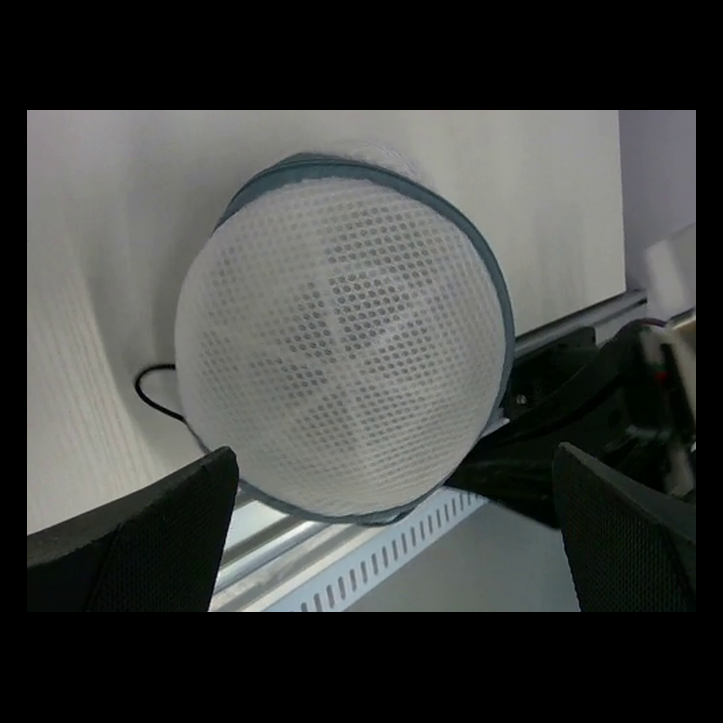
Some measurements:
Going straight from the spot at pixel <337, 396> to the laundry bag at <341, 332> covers 0.03 m.
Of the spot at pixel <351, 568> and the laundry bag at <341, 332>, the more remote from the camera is the spot at pixel <351, 568>.
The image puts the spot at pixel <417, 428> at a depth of 0.24 m.
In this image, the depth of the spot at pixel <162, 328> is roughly 0.28 m.
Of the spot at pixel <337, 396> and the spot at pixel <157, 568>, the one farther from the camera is the spot at pixel <337, 396>.
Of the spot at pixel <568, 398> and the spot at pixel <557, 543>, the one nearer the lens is the spot at pixel <568, 398>.
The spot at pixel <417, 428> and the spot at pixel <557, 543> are 0.45 m apart.
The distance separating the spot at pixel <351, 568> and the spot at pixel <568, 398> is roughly 0.22 m.
